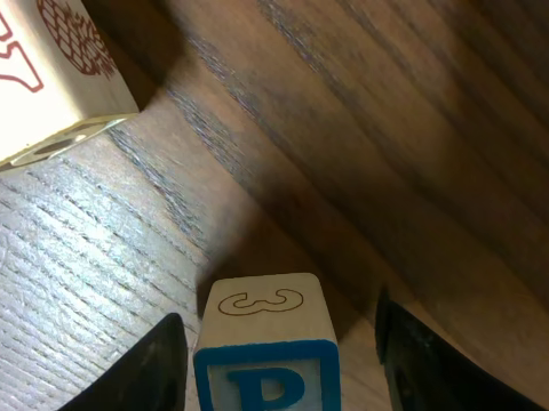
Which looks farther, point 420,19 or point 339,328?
point 339,328

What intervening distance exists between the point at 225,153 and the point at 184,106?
0.58 inches

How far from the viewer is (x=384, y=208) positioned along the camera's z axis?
0.318ft

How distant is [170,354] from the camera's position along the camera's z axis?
0.084m

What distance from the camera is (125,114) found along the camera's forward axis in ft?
0.258

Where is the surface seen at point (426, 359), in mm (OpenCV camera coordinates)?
(28, 28, 68)

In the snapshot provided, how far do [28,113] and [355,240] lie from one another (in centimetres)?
7.7

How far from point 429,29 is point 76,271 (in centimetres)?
10.9

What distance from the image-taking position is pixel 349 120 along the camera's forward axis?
91 mm

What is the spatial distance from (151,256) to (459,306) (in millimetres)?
87

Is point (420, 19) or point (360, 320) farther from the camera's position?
point (360, 320)

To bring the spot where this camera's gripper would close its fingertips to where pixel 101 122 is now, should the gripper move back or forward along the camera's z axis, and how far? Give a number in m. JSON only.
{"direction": "back", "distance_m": 0.022}

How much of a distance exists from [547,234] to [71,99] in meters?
0.117

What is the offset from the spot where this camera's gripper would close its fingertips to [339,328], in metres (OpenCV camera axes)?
(0.019, 0.001, 0.012)

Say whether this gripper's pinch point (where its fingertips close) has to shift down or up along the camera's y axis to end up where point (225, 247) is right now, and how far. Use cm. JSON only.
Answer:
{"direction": "up", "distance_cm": 2.3}

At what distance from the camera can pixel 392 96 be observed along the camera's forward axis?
0.293 feet

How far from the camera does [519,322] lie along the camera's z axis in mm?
107

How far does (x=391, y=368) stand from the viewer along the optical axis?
0.285 ft

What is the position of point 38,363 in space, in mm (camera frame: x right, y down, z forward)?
(-70, 47, 108)

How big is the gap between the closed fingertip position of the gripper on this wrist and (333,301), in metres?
0.021

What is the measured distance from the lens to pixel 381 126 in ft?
0.299

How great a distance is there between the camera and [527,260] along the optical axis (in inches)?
4.00

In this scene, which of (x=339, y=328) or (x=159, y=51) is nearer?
(x=159, y=51)

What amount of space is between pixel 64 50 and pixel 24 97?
0.011m

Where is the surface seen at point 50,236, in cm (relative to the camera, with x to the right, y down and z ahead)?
(-5.9, 0.8, 9.8)
